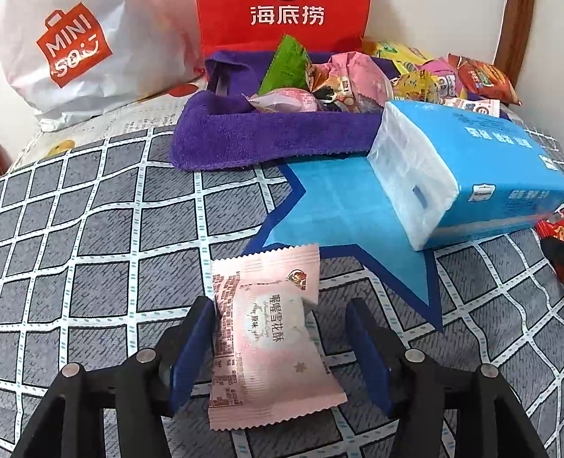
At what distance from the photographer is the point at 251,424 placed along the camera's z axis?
83mm

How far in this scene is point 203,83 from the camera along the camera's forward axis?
327 mm

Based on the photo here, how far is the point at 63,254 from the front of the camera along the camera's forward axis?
0.443 ft

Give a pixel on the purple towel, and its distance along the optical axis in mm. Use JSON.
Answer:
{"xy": [241, 139], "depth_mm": 171}

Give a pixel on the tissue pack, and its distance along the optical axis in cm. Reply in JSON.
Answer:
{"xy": [452, 165], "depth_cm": 11.2}

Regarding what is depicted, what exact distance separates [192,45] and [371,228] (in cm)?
36.7

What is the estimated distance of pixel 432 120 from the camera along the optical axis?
0.136m

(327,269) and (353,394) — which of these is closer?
(353,394)

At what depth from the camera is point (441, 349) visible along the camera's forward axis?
107mm

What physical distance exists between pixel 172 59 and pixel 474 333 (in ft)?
1.354

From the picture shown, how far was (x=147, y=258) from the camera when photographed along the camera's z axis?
13.9 cm

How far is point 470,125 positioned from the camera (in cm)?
13.6

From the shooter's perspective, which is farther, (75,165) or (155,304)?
(75,165)

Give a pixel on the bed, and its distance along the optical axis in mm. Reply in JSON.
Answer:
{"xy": [63, 237], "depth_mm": 144}

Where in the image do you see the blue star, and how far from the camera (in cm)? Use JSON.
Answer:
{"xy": [347, 214], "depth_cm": 16.3}

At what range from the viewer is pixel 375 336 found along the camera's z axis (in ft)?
0.273

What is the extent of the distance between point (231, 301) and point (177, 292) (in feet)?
0.111

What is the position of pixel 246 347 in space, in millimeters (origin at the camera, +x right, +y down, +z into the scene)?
(-14, 46, 99)

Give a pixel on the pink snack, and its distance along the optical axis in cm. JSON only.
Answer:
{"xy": [267, 342], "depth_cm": 9.8}

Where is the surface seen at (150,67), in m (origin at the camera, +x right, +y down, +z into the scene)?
(-0.165, -0.205, 0.268)

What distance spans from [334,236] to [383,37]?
1.582 ft

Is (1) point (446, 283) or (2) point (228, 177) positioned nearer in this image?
(1) point (446, 283)
